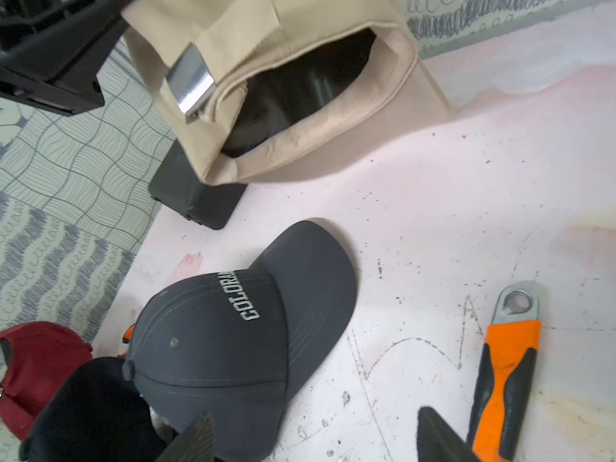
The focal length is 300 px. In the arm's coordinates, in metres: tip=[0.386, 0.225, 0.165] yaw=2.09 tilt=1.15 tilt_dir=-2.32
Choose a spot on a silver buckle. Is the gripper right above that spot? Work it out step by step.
Silver buckle: at (190, 79)
Spot straight below the gripper: (434, 450)
Error right in the picture ≈ -0.020 m
Error up in the picture ≈ 0.118 m
Picture right, in the arm's axes = (cos(yaw), sin(yaw)) = (cos(2.09), sin(2.09)) = (-0.496, 0.868)
Picture up, in the arm's axes = (-sin(yaw), cos(yaw)) = (-0.868, -0.496)
Move = error right × picture right + error up × picture up = -0.020 × (-0.496, 0.868) + 0.118 × (-0.868, -0.496) = (-0.093, -0.076) m
Goal = tip + move = (0.386, 0.225) + (-0.093, -0.076) = (0.293, 0.149) m
Distance to move = √((-0.093)² + (-0.076)²) = 0.120 m
Lined up (within 0.02 m)? 0.120 ≥ 0.02, so no
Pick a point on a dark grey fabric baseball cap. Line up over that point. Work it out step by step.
Dark grey fabric baseball cap: at (234, 334)
Spot straight below the gripper: (434, 450)
Error right in the picture ≈ -0.128 m
Error up in the picture ≈ 0.078 m
Picture right, in the arm's axes = (cos(yaw), sin(yaw)) = (cos(2.09), sin(2.09)) = (-0.496, 0.868)
Picture up, in the arm's axes = (-sin(yaw), cos(yaw)) = (-0.868, -0.496)
Move = error right × picture right + error up × picture up = -0.128 × (-0.496, 0.868) + 0.078 × (-0.868, -0.496) = (-0.004, -0.150) m
Goal = tip + move = (0.386, 0.225) + (-0.004, -0.150) = (0.382, 0.075) m
Distance to move = √((-0.004)² + (-0.150)²) = 0.150 m
Lined up already (within 0.02 m)? 0.150 ≥ 0.02, so no
